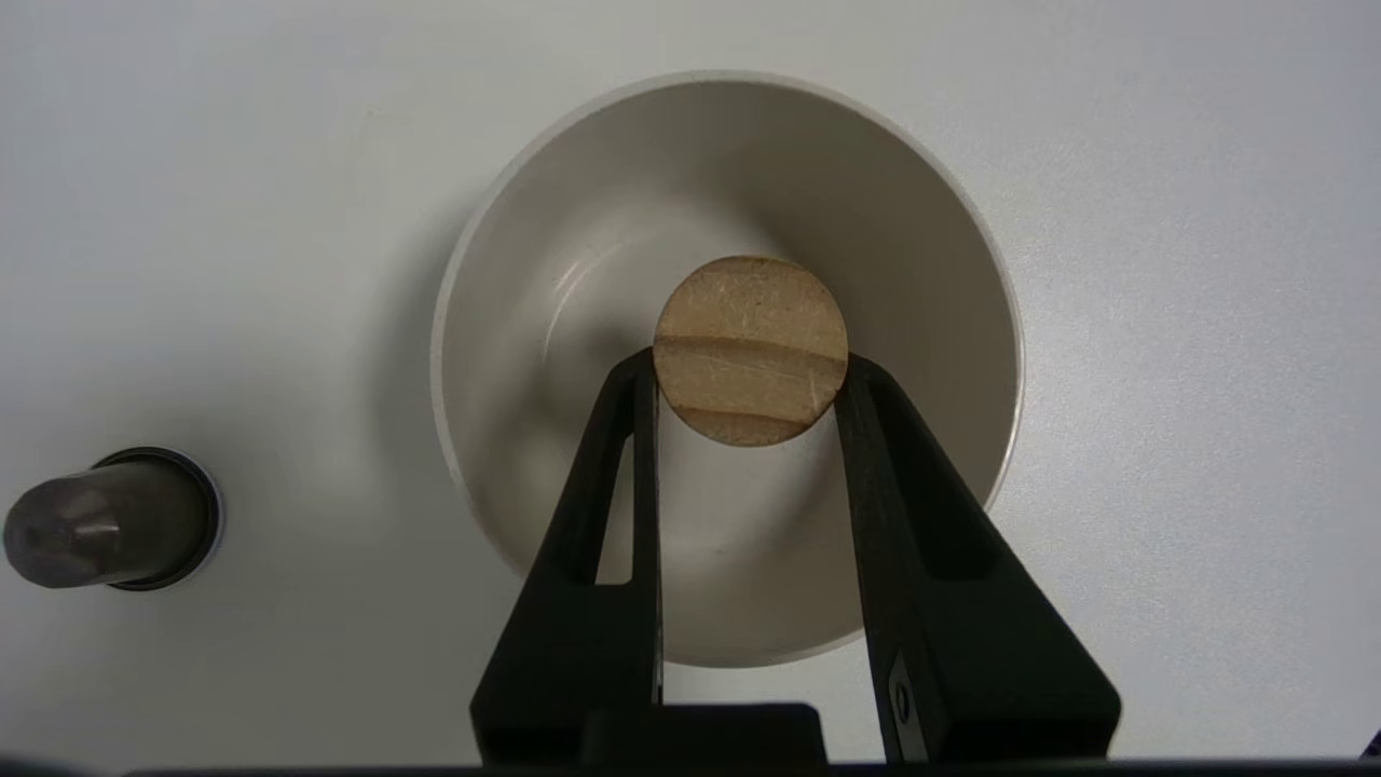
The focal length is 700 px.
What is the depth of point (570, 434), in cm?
18.6
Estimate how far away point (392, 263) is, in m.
0.19
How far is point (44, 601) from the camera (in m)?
0.18
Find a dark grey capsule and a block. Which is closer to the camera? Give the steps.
Dark grey capsule: at (108, 517), depth ~ 15.5 cm
Block: at (750, 350), depth ~ 11.8 cm
Compare the depths: 11.8 < 15.5
Closer: block
